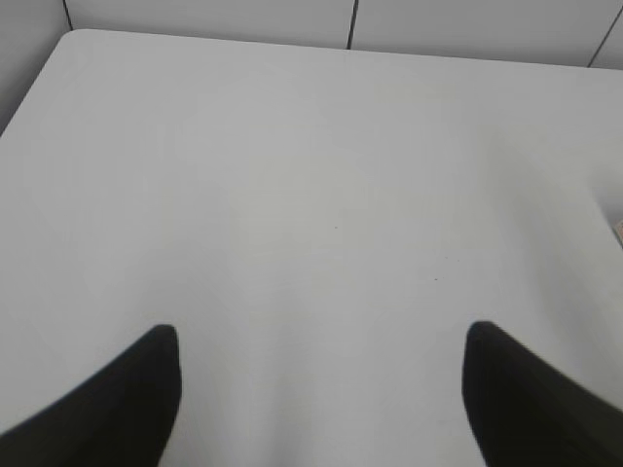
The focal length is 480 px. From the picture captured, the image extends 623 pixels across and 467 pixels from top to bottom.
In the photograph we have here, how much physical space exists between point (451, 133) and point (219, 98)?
264 mm

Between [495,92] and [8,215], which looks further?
[495,92]

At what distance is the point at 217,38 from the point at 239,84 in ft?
0.383

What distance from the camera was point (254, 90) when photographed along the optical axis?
0.563m

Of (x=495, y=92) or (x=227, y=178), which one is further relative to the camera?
(x=495, y=92)

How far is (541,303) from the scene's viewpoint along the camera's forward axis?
391 mm

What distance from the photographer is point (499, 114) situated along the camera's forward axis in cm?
56.5

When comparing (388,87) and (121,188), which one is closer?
(121,188)

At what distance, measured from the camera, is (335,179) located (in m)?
0.472

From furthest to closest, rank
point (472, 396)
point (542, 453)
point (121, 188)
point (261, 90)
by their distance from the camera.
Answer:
point (261, 90) → point (121, 188) → point (472, 396) → point (542, 453)

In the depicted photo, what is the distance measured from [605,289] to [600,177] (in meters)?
0.149

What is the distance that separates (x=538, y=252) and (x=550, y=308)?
0.058 metres

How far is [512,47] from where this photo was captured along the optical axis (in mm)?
671

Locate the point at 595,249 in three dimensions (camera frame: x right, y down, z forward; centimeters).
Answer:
(25.5, 2.9, 43.4)

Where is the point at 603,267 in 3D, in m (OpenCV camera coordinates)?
(0.254, 0.043, 0.421)

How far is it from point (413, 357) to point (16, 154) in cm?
40.8

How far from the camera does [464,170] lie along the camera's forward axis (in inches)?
19.45

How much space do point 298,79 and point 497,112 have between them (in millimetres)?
241

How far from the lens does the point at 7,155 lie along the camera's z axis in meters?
0.461

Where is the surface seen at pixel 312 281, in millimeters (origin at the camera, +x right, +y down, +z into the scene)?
(1, 52, 389)

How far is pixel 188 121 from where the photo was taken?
515 millimetres

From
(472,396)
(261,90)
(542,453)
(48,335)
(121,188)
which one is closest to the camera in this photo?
(542,453)

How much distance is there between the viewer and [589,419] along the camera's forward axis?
7.5 centimetres
